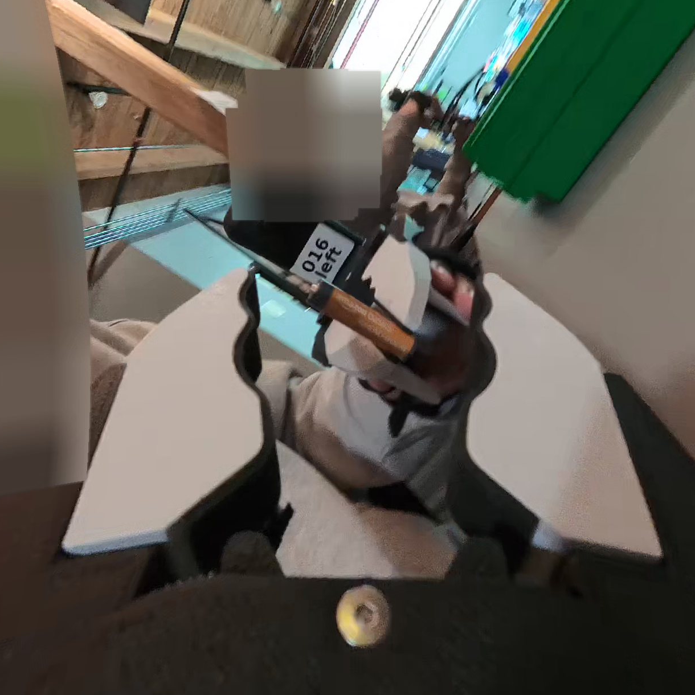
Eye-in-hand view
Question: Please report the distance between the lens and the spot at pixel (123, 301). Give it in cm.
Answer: 449.1

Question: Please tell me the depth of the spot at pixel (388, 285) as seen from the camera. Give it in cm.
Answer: 19.1

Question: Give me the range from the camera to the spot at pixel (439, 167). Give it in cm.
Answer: 248.0

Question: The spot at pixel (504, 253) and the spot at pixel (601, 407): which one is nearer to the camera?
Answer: spot at pixel (601, 407)

